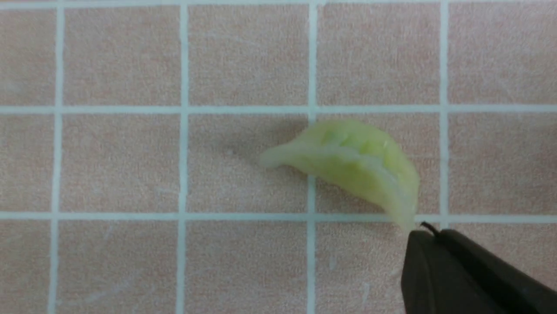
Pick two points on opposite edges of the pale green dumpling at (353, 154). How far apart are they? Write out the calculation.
True span ≈ 2.3 cm
Opposite edges: (339, 186), (367, 124)
Span in the image = √((367 − 339)² + (186 − 124)²) = 68 px
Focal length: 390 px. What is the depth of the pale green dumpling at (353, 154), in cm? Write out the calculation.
Depth = focal length × true span / span in the image = 390 × 2.3 / 68 = 13.2 cm
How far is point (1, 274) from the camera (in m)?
0.151
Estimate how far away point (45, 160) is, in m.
0.152
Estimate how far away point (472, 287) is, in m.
0.088
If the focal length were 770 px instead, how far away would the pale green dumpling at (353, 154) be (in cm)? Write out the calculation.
Depth = focal length × true span / span in the image = 770 × 2.3 / 68 = 26.0 cm
